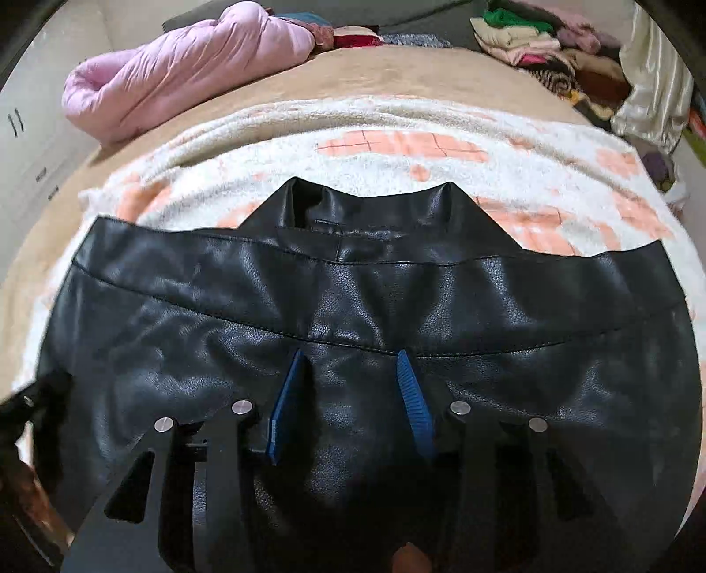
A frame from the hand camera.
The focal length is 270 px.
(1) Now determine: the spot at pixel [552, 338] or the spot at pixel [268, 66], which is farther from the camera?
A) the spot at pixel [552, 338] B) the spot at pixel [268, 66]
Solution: B
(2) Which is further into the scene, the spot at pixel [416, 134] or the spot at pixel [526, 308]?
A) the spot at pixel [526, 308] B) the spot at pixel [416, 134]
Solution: B
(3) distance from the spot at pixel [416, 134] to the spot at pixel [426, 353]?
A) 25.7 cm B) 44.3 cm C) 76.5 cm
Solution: A
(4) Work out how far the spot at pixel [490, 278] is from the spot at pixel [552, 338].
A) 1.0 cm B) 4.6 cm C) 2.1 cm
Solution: B
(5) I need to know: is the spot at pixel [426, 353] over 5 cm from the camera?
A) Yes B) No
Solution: A
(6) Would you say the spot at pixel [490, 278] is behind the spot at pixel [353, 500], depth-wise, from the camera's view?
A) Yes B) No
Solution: A
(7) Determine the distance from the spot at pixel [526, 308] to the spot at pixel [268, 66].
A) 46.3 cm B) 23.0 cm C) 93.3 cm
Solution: C
